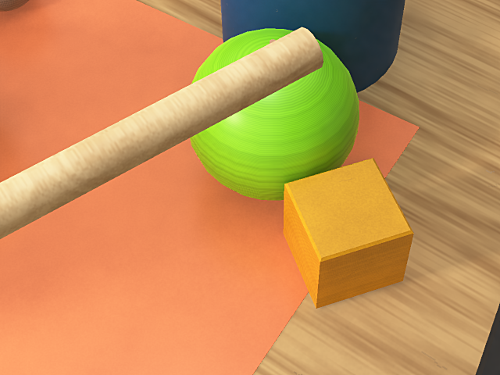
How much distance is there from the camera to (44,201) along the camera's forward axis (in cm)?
18.4

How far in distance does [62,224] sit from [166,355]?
0.080m

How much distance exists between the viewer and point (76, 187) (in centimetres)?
18.7

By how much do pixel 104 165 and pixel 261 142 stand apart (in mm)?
190

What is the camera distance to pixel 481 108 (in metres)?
0.454

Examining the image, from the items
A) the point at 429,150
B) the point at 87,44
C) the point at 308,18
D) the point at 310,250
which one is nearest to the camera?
the point at 310,250

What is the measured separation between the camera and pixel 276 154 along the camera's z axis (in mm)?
377

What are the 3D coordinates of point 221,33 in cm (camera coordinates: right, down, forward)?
(-1.5, -8.0, 48.7)

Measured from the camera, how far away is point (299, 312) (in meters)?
0.392

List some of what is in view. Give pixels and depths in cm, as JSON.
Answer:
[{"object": "cube", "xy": [346, 232], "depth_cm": 36.7}]

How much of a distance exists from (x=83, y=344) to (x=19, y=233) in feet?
0.211

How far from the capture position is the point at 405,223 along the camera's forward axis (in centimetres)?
36.9

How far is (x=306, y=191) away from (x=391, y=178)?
6.7cm

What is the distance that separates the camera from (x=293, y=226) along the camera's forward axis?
38.9 cm

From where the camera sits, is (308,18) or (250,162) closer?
(250,162)

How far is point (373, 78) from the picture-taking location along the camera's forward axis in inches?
18.15

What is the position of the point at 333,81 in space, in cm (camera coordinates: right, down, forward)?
(3.4, -4.3, 38.4)

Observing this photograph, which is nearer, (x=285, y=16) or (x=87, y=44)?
(x=285, y=16)
